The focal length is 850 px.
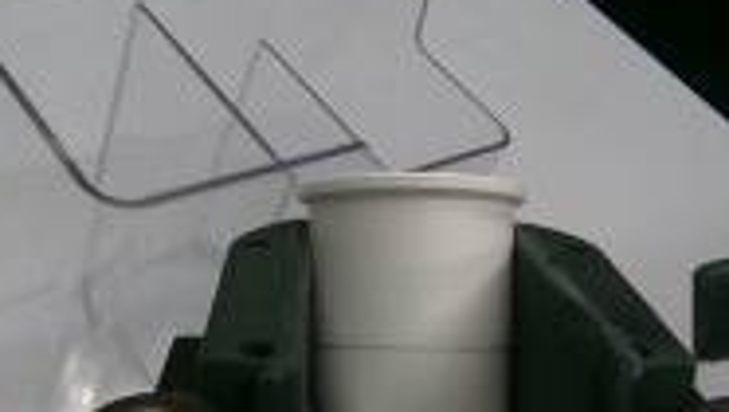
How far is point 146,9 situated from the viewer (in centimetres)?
19.4

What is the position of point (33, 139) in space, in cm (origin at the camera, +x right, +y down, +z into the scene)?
(-5.6, -1.1, 14.6)

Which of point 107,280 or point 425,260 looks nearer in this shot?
point 425,260

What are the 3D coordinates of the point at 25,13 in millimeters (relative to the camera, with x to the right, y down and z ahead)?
(-68, -38, 173)

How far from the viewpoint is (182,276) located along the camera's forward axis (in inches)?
6.56

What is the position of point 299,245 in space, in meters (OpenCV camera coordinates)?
(-0.007, 0.005, 0.098)

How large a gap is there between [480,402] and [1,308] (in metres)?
0.127

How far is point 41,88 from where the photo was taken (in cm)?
18.8

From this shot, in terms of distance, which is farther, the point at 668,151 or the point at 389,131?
the point at 668,151

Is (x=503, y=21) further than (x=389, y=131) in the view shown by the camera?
Yes

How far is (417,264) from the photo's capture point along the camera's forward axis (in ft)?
0.301

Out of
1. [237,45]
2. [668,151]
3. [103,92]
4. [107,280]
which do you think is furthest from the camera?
[668,151]

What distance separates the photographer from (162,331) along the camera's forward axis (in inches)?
7.00

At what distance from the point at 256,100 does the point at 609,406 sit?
0.183 meters

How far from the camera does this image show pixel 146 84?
197 millimetres

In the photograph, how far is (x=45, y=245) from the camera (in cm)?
15.4

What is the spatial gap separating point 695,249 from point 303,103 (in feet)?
0.777

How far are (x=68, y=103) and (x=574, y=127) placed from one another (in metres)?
0.298

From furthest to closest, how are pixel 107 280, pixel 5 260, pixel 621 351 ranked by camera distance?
pixel 5 260 > pixel 107 280 > pixel 621 351

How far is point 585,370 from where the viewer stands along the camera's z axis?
7.9 cm

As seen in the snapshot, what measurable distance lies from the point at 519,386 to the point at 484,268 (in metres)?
0.014

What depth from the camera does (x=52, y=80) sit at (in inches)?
7.43

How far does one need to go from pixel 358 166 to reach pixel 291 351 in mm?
102
